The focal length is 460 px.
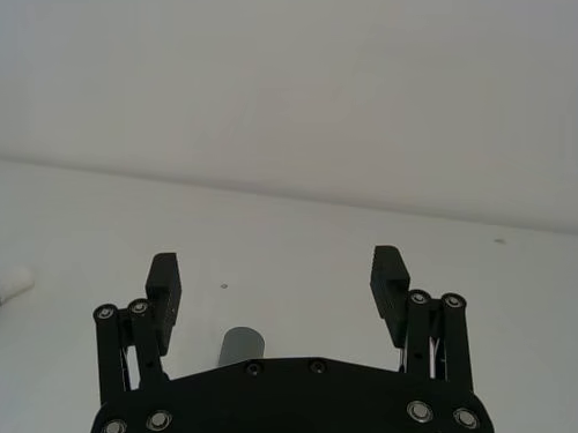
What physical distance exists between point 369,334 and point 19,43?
480mm

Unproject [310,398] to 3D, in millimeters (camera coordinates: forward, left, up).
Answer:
(109, -5, -43)

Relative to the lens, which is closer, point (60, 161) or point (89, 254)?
point (89, 254)

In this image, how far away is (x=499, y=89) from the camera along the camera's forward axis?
45.0 centimetres

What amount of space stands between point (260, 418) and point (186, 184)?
45.7 cm

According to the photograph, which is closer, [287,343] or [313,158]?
[287,343]

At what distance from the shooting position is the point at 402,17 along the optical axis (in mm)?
427

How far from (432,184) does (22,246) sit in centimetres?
43.0

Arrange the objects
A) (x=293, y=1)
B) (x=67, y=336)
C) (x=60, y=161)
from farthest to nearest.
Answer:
(x=60, y=161) > (x=293, y=1) > (x=67, y=336)

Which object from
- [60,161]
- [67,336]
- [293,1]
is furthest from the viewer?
[60,161]

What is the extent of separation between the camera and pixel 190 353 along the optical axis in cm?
32.8

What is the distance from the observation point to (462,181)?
0.509 metres

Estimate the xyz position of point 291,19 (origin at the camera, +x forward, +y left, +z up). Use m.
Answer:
(0.438, -0.003, 0.193)

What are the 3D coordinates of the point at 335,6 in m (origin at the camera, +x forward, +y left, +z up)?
(0.428, -0.044, 0.199)

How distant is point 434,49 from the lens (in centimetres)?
43.8

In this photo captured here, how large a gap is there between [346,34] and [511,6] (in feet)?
0.477

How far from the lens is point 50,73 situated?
49.6cm

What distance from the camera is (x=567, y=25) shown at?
1.347 ft

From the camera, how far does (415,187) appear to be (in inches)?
20.46

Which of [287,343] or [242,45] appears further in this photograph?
[242,45]

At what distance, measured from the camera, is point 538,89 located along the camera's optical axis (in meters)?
0.444

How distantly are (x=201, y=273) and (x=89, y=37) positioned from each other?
0.285 m

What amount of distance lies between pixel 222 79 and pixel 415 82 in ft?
0.650
